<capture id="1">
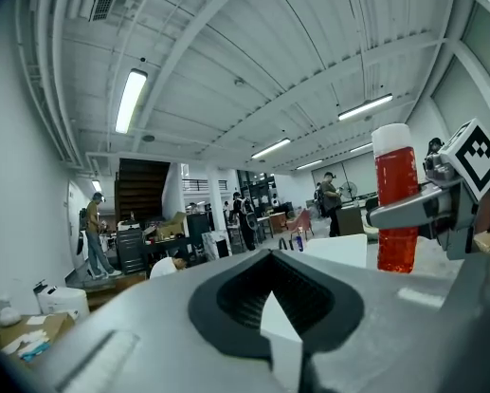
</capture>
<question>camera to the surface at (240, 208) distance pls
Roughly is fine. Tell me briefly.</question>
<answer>12 feet or so.</answer>
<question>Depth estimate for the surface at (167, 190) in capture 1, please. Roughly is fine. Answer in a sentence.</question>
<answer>The depth is 13 feet.</answer>
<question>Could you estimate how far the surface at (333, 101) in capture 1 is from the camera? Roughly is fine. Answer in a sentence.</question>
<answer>The depth is 7 feet.</answer>
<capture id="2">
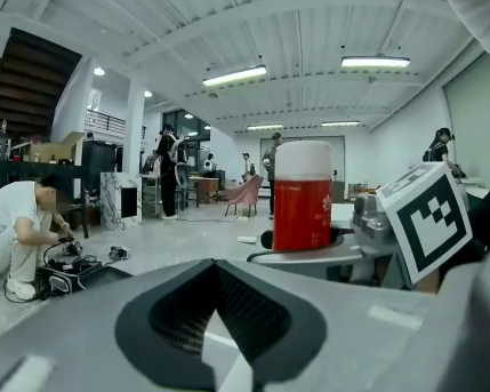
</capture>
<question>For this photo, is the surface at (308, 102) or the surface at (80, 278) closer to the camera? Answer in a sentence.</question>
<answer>Pretty sure it's the surface at (80, 278).</answer>
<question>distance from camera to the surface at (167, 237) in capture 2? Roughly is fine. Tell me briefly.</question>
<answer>Depth: 6 feet.</answer>
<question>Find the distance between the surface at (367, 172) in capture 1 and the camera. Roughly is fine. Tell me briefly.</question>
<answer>Close to 13 feet.</answer>
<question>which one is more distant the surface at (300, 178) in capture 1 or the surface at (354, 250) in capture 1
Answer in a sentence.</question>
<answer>The surface at (300, 178) in capture 1 is deeper.</answer>
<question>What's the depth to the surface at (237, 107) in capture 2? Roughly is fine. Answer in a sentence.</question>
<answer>It's about 14 feet away.</answer>
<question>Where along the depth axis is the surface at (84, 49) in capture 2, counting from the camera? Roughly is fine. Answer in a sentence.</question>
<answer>The camera is 4 feet from the surface at (84, 49) in capture 2.</answer>
